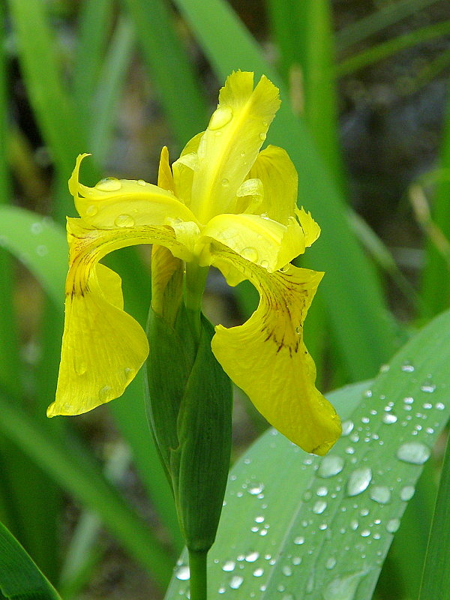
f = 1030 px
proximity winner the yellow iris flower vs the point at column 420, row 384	yellow iris flower
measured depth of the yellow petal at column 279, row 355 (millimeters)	252
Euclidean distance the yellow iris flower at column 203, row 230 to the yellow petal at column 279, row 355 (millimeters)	38
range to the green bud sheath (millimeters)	271
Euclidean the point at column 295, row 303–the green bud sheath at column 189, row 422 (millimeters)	45
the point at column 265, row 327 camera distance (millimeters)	254
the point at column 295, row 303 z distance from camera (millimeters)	254
